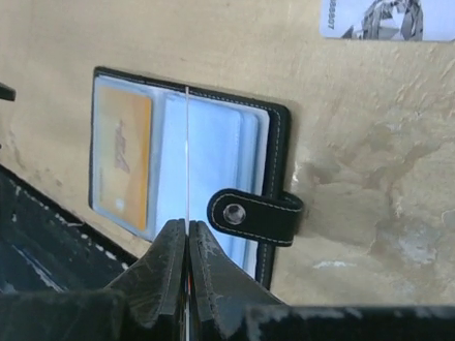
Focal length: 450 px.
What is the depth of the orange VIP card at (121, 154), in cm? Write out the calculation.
True size ~ 8.6 cm
Edges: (119, 219), (124, 90)
Size in the image = sqrt((124 - 119)**2 + (219 - 90)**2) = 129 px
Distance = focal length * true size / size in the image = 450 * 8.6 / 129 = 30.0 cm
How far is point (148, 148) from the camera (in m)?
0.27
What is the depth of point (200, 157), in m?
0.24
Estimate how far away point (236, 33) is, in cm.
22.4
